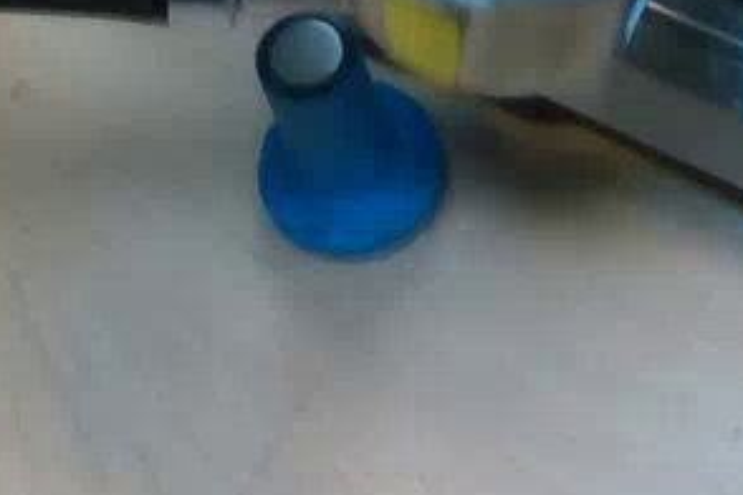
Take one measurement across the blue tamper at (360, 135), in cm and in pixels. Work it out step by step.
Actual span ≈ 4.6 cm
Endpoints: (265, 137), (437, 134)
Apparent span = √((437 − 265)² + (137 − 134)²) = 172 px
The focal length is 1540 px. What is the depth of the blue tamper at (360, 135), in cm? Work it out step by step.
Distance = focal length × actual span / apparent span = 1540 × 4.6 / 172 = 41.2 cm
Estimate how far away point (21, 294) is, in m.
0.417
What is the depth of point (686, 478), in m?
0.373
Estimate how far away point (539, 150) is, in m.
0.423
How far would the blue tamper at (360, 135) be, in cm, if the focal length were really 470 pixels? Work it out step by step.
Distance = focal length × actual span / apparent span = 470 × 4.6 / 172 = 12.6 cm
